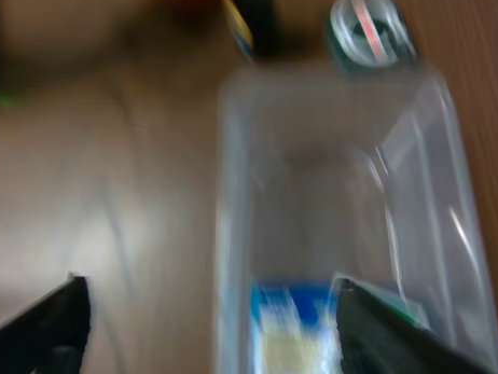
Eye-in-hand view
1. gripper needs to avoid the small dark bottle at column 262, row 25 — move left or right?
left
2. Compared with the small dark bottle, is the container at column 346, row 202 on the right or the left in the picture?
right
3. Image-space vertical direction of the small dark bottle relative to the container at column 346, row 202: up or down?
up
